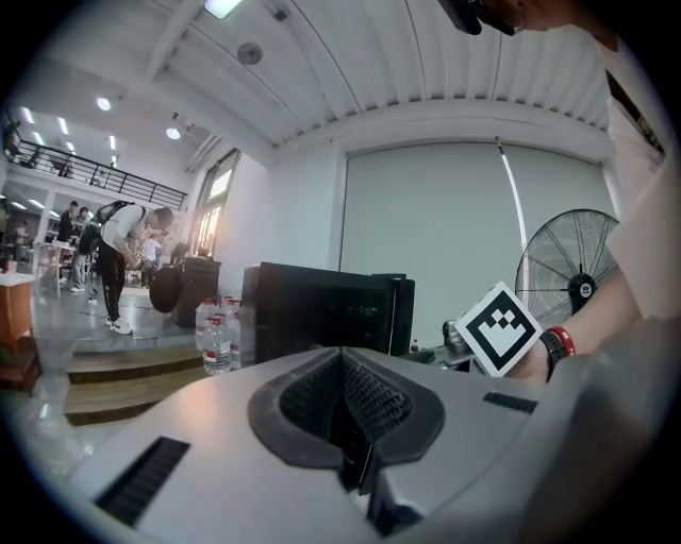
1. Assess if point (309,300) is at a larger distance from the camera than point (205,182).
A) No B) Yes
A
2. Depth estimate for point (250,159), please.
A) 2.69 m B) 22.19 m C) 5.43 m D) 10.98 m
A
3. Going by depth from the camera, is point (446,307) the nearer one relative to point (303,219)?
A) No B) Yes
B
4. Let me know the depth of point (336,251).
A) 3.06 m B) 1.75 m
B
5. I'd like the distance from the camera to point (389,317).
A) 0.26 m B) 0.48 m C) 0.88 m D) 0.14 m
B
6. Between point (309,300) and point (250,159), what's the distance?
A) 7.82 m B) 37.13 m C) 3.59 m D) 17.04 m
C
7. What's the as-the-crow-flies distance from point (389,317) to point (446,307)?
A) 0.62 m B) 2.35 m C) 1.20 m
C
